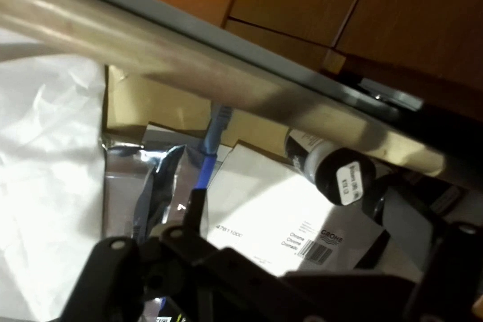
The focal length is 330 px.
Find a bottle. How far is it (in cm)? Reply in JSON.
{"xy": [336, 168], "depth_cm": 16.8}
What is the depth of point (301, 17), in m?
0.248
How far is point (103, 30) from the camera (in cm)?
8.8
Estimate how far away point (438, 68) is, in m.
0.141
